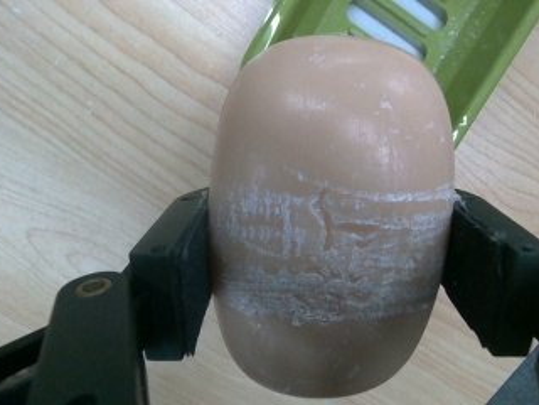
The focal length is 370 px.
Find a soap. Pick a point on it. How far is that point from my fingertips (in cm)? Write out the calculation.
Where the fingertips would meet: at (333, 223), depth ≈ 11.2 cm
Soap: at (330, 211), depth ≈ 7.0 cm
Ahead = object depth - fingertip depth = 7.0 - 11.2 = -4.2 cm
Right of the fingertips ≈ -0.4 cm
Down from the fingertips ≈ -0.5 cm
Distance = √(ahead² + right² + down²) = √((-4.2)² + (-0.4)² + (-0.5)²) = 4.2 cm
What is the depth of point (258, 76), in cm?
7.1
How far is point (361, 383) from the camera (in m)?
0.08
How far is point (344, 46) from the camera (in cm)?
7.0
